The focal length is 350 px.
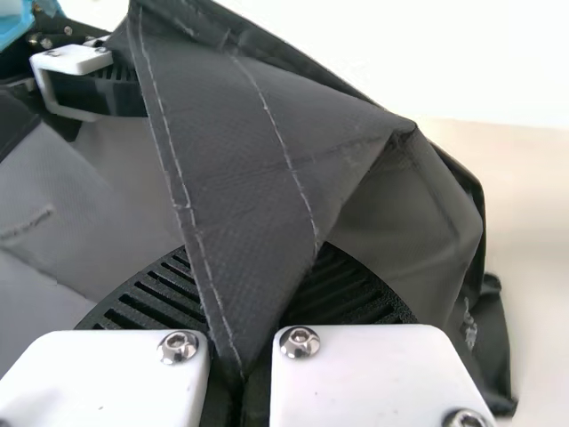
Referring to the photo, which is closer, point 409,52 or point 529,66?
point 529,66

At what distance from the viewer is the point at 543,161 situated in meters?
0.39

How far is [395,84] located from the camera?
0.50 meters

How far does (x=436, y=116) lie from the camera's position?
498mm

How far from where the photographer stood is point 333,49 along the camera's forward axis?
20.31 inches

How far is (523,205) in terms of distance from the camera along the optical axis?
1.229 ft

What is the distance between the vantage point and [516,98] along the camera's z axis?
39.4 cm

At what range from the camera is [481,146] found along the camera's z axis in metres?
0.44

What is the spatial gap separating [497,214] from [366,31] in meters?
0.28

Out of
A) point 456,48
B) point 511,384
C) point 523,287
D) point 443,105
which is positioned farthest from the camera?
point 443,105

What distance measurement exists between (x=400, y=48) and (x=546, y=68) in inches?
6.31

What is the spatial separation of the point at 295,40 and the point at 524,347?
1.654ft

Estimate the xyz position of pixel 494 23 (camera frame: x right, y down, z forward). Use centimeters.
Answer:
(20.5, -18.6, 33.9)

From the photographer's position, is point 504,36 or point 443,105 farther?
point 443,105

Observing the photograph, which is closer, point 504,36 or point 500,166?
point 504,36

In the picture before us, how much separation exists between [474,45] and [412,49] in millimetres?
76

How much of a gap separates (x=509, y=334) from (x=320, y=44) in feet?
1.47

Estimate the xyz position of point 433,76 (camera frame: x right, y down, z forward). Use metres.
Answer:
(0.189, -0.173, 0.441)

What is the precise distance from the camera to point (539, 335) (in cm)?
30.8

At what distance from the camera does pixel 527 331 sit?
1.029ft

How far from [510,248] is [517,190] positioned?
0.236ft

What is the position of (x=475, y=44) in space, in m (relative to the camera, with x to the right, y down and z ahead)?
(0.203, -0.180, 0.370)

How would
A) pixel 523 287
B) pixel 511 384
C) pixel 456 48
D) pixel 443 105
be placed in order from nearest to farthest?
pixel 511 384 → pixel 523 287 → pixel 456 48 → pixel 443 105
